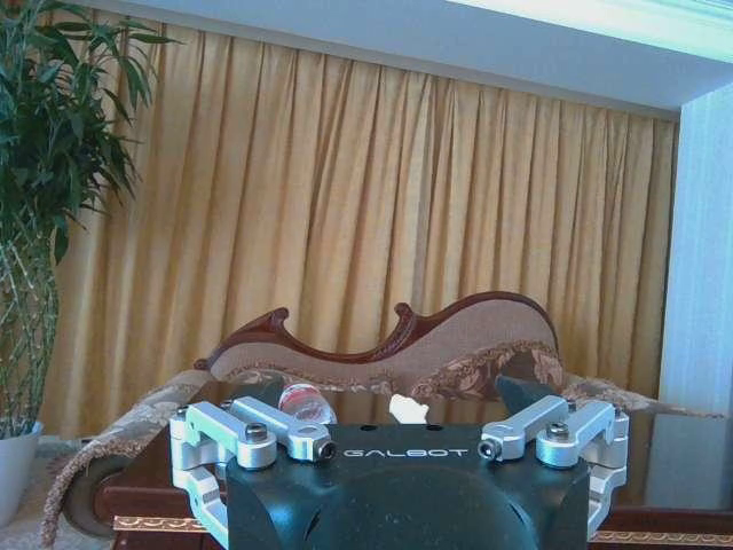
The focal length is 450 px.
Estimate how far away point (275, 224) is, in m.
2.584
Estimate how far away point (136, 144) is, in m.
2.432
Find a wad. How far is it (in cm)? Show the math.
Pixel: (409, 408)
Opposite edges: (388, 409), (428, 409)
Size in pixels = 428 − 388 = 40 px
Real size ≈ 6.6 cm
Depth = focal length × real size ÷ size in pixels = 450 × 6.6 ÷ 40 = 74.2 cm
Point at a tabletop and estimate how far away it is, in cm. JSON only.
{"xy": [369, 409], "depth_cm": 75.7}
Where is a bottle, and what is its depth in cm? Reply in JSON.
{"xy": [306, 401], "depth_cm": 56.6}
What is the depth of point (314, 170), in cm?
258.9
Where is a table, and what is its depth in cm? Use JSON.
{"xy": [687, 460], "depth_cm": 68.2}
